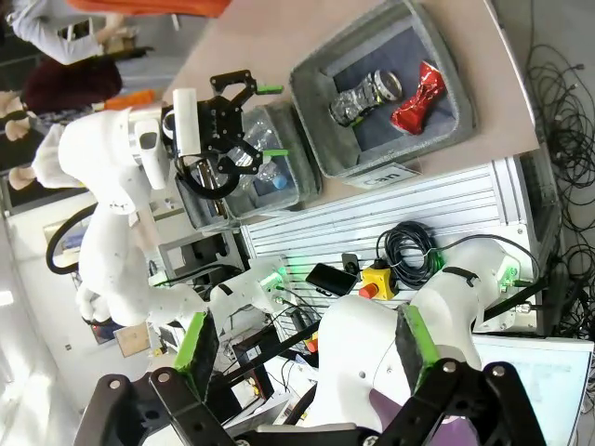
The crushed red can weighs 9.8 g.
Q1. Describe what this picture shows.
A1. White robot arms work around a table with grey bins, one of which holds crushed cans, while people stand in the background of an indoor workspace.

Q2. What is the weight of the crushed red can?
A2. 9.8 g

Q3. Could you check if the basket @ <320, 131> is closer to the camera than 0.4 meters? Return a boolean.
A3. false

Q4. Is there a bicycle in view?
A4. No

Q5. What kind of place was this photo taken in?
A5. An indoor robotics workspace

